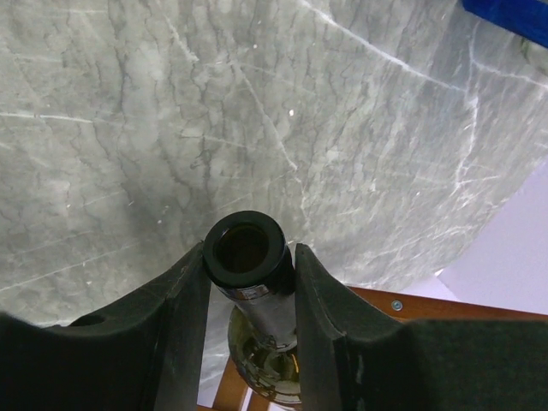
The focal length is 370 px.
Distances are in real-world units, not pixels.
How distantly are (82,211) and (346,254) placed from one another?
0.899ft

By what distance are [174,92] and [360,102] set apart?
0.394 ft

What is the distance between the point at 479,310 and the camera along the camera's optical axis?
0.879 feet

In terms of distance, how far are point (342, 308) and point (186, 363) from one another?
46 millimetres

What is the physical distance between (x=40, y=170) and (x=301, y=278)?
121 millimetres

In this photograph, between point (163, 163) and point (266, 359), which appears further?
point (266, 359)

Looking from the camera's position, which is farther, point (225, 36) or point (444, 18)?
point (444, 18)

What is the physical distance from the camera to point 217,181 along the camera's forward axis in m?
0.212

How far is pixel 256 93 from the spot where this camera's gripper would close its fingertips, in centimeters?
8.1

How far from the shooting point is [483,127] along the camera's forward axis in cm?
34.6

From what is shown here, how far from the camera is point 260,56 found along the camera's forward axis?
0.169 m

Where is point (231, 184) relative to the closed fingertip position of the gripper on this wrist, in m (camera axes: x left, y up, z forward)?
(0.016, 0.030, 0.071)

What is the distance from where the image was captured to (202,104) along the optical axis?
17.1 cm

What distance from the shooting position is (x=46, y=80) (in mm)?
130

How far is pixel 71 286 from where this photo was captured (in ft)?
0.685

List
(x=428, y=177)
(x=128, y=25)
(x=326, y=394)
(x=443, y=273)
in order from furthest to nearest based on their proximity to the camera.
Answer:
(x=443, y=273) > (x=428, y=177) > (x=128, y=25) > (x=326, y=394)

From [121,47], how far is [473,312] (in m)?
0.274

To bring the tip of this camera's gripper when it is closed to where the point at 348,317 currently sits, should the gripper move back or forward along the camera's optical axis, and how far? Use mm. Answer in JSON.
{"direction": "back", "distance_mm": 73}

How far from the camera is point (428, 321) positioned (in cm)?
3.4

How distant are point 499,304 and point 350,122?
55.7 cm

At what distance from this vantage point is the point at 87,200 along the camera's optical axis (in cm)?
17.5

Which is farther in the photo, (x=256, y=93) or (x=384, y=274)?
(x=384, y=274)

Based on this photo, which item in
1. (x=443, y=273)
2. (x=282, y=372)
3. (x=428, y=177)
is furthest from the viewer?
(x=443, y=273)

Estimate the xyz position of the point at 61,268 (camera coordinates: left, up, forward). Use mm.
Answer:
(114, -34, 195)

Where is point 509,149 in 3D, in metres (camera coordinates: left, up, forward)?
(-0.265, 0.063, 0.420)

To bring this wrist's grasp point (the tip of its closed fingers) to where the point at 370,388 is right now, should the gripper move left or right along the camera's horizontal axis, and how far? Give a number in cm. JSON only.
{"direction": "right", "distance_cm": 2.2}

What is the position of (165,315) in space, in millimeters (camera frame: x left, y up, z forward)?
(23, -24, 80)
